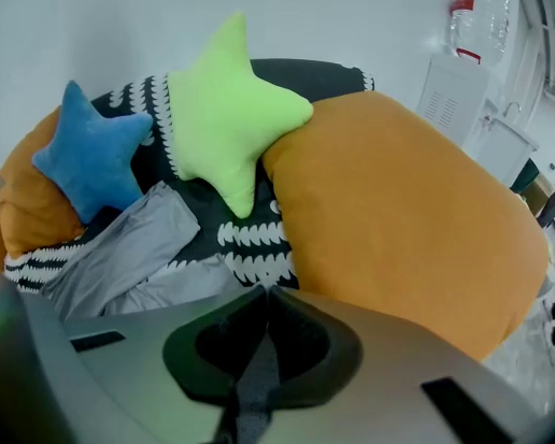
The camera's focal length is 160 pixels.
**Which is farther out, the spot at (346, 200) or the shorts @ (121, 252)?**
the shorts @ (121, 252)

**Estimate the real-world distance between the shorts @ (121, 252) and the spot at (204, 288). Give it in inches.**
about 8.7 inches

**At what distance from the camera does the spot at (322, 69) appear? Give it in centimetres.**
about 36.0 centimetres

